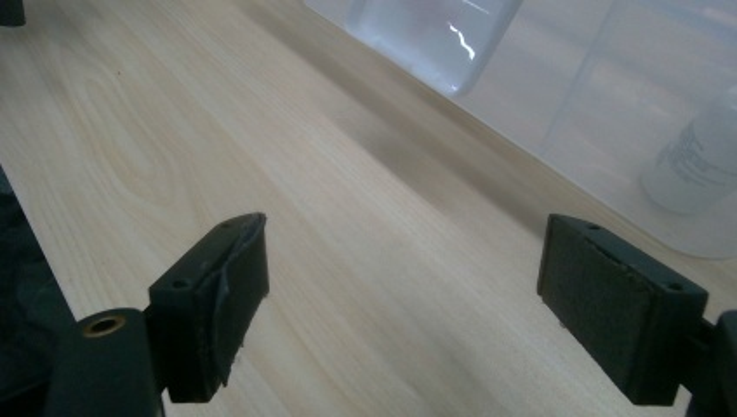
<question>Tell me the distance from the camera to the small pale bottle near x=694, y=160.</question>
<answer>It's 15.0 centimetres away.</answer>
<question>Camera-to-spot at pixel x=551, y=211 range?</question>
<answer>The spot at pixel x=551, y=211 sits about 17.7 centimetres away.</answer>
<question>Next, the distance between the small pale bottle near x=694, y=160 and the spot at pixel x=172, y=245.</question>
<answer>About 23.2 centimetres, straight-line.</answer>
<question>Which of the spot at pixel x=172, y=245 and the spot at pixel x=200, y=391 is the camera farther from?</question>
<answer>Looks like the spot at pixel x=172, y=245.</answer>
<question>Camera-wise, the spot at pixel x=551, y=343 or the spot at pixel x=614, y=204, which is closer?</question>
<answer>The closer one is the spot at pixel x=551, y=343.</answer>
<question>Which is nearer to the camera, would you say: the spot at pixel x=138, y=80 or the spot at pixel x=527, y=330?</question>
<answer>Closer: the spot at pixel x=527, y=330</answer>
